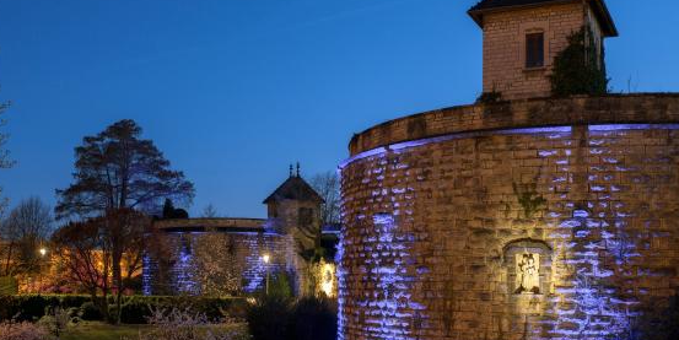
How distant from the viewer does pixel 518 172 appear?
11907 millimetres

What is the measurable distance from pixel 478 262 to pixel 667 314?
2.69 meters

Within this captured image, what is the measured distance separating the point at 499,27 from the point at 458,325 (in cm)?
778

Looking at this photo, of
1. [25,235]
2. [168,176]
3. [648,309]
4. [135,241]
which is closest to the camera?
[648,309]

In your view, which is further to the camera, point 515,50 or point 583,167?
point 515,50

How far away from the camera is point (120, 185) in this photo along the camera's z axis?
136ft

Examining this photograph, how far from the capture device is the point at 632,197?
11337 mm

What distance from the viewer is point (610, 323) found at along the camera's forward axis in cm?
1119

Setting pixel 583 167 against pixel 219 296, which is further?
pixel 219 296

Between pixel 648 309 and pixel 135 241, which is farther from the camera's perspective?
pixel 135 241

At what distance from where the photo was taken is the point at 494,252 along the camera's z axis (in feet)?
39.3

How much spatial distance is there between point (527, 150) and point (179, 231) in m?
27.8

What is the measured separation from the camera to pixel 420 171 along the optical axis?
1315 cm

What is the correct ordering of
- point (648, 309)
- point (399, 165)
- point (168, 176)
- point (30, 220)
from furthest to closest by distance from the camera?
1. point (30, 220)
2. point (168, 176)
3. point (399, 165)
4. point (648, 309)

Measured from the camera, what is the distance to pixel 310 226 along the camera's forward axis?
128 ft

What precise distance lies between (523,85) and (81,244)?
65.4 feet

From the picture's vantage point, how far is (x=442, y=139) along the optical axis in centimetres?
1280

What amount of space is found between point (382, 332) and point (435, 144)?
10.6ft

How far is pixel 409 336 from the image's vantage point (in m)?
13.0

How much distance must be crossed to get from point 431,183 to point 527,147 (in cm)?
170

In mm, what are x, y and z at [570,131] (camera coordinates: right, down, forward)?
(3292, -543, 11665)

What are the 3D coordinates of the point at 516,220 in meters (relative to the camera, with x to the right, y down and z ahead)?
(2.56, 0.73, 11.85)

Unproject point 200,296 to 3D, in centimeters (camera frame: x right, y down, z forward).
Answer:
(-582, 531, 3453)
